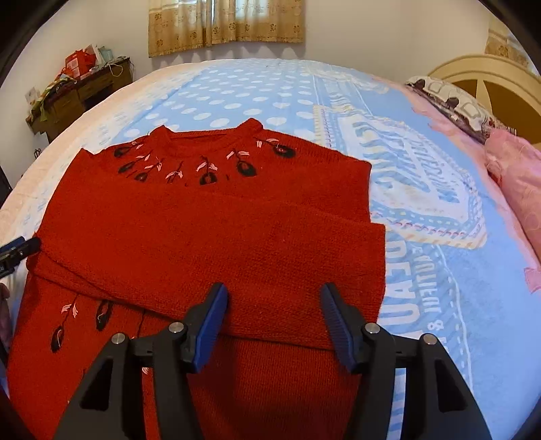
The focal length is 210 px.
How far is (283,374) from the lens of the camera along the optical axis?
9.4 centimetres

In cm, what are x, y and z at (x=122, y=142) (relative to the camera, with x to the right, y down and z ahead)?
(-25.8, -15.9, 26.8)

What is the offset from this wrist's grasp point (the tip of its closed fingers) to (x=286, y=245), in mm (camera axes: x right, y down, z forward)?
(8, -30, 4)

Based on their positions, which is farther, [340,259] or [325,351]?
[340,259]

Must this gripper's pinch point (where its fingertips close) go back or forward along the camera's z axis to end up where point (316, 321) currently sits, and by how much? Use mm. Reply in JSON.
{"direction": "back", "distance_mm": 21}

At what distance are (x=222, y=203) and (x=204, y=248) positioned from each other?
0.044 m

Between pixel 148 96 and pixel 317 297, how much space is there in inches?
26.11

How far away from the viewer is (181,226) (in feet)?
0.482

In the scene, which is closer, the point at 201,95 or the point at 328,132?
the point at 328,132

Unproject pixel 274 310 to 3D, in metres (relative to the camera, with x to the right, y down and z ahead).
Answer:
(0.001, 0.042, 0.111)

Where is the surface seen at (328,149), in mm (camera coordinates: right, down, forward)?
(66, -99, 224)

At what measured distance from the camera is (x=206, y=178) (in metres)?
0.200

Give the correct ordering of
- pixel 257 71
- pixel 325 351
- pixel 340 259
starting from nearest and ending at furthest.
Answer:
pixel 325 351, pixel 340 259, pixel 257 71

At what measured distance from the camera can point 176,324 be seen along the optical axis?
75 mm

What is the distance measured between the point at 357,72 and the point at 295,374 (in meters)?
1.149

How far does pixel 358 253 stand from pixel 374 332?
66 mm

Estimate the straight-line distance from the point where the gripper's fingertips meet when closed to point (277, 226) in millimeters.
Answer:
45

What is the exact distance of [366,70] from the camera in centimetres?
132.4

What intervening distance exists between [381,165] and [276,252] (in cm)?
20.4

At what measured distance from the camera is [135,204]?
165 mm

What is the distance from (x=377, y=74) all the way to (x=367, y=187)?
6.661 ft

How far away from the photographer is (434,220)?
0.184m

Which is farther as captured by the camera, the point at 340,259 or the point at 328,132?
the point at 328,132

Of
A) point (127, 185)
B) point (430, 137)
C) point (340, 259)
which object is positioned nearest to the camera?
point (340, 259)

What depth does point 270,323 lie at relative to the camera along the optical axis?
10.8 cm

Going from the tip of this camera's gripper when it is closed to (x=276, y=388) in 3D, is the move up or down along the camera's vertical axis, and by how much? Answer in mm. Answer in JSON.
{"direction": "down", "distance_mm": 45}

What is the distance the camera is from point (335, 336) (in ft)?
0.278
